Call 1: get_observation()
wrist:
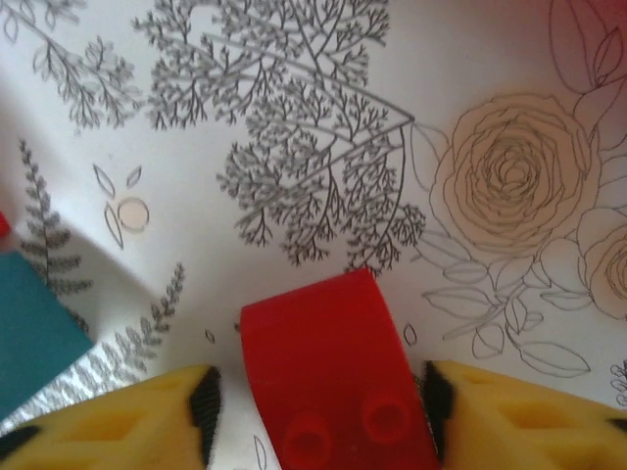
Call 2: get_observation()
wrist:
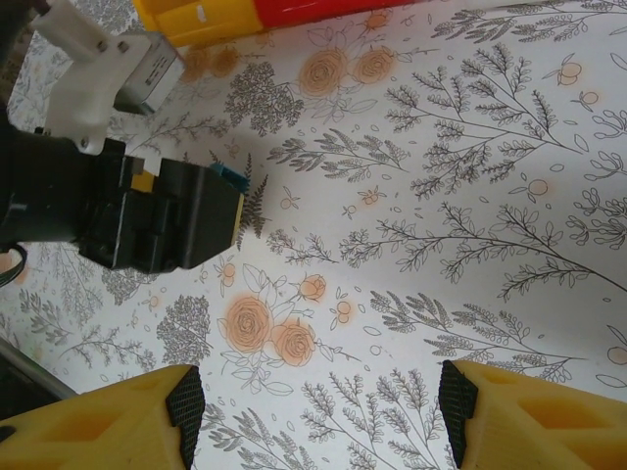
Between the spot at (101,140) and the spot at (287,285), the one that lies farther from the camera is the spot at (287,285).
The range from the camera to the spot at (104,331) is 34.0 cm.
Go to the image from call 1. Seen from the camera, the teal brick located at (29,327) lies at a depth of 7.7 cm.
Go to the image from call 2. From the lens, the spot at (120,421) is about 6.5 cm away.
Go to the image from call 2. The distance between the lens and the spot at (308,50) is 30.1 cm.
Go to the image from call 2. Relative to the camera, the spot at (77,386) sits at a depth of 34.1 cm.
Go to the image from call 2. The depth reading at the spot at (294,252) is 26.7 cm.
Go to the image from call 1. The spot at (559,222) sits 9.4 cm from the camera.
